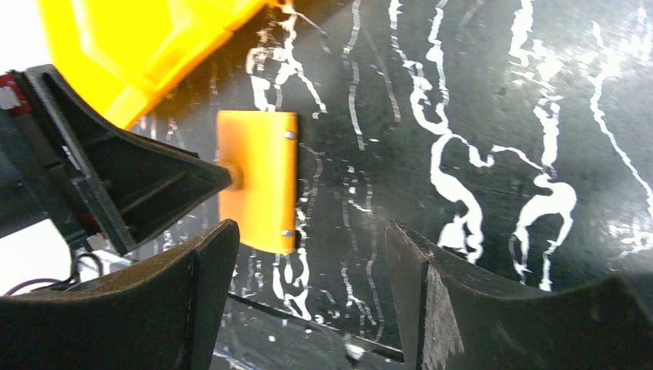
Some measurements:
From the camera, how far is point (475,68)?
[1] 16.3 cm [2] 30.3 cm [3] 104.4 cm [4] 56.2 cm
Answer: [1]
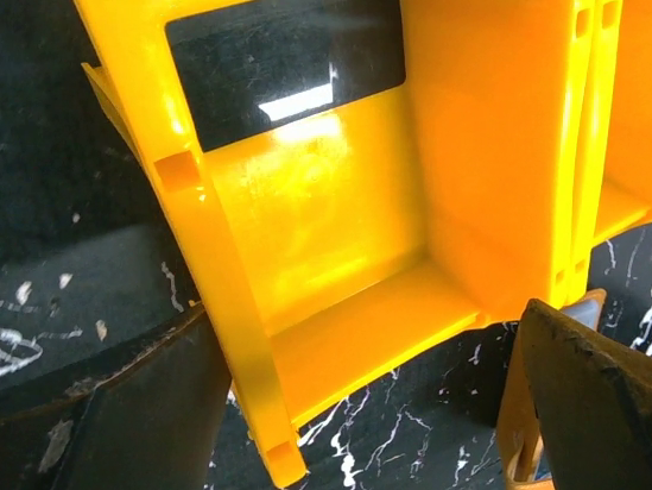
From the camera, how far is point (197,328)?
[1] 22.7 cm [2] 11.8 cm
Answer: [2]
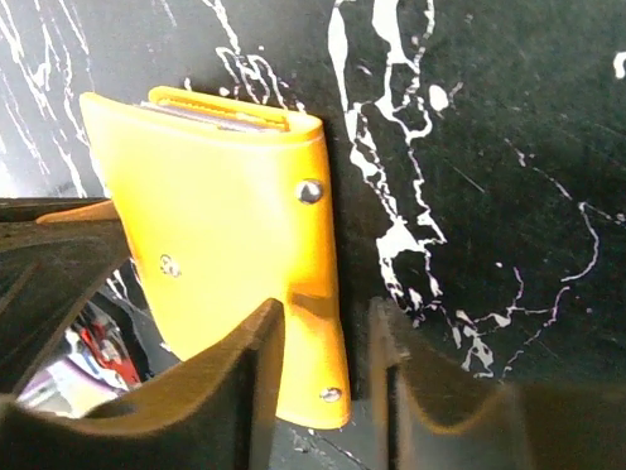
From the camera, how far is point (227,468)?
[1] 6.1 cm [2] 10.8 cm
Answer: [2]
